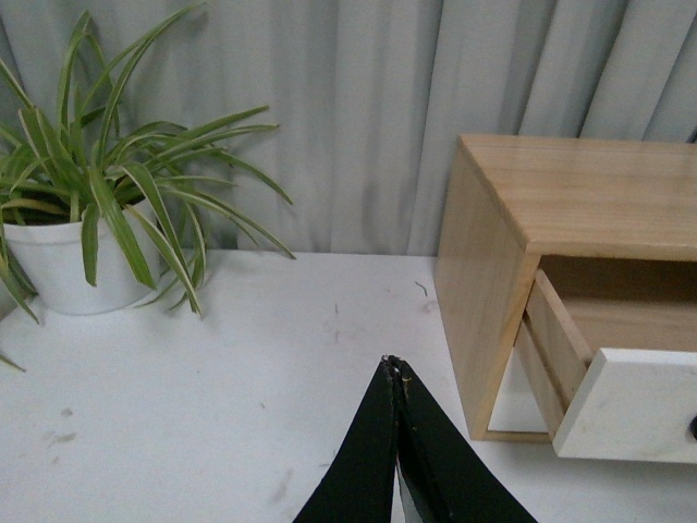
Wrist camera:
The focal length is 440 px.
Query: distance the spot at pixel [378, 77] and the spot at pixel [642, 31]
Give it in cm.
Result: Roughly 29.3 centimetres in a straight line.
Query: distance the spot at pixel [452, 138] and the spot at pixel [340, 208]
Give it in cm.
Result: Roughly 18.3 centimetres in a straight line.
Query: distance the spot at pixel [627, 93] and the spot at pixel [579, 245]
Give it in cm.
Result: Roughly 34.4 centimetres in a straight line.
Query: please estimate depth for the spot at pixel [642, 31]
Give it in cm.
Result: It's roughly 47.6 centimetres from the lens.
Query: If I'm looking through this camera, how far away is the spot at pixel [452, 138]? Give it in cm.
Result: Around 54.1 centimetres.
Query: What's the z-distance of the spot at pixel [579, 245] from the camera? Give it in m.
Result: Maybe 0.287 metres.
